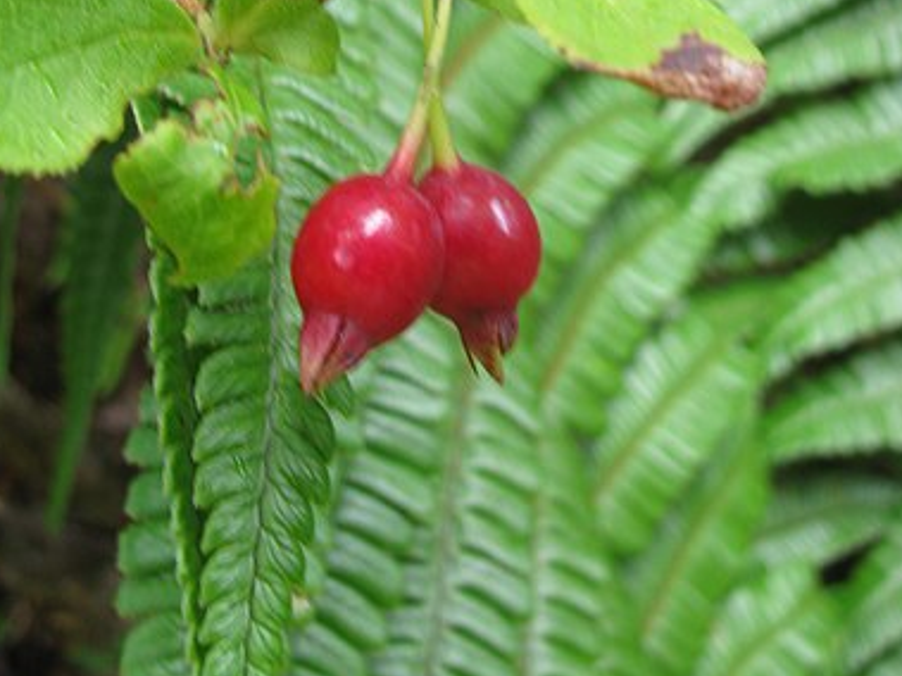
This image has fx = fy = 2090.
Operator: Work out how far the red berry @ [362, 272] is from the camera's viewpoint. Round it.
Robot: 14cm or so.
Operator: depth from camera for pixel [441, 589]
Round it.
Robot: I'd say 22cm.
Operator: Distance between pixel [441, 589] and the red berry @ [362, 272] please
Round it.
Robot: I get 9cm.
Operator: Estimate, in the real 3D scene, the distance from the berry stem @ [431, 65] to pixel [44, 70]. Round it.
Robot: Close to 3cm.
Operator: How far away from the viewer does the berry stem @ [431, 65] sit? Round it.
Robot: Roughly 14cm.
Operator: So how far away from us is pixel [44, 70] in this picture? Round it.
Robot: 14cm from the camera.
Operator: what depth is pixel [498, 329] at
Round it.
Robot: 15cm.
